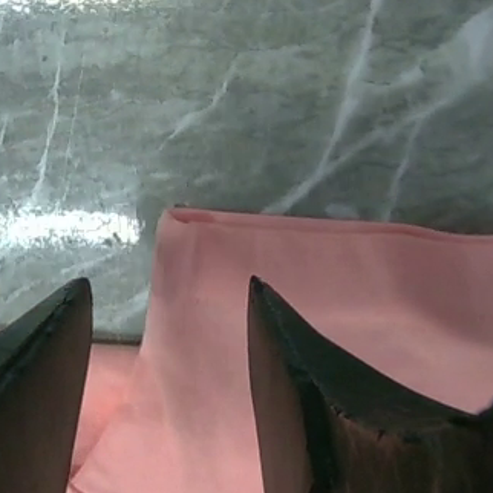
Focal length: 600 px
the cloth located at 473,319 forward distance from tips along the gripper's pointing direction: 0.007 metres.
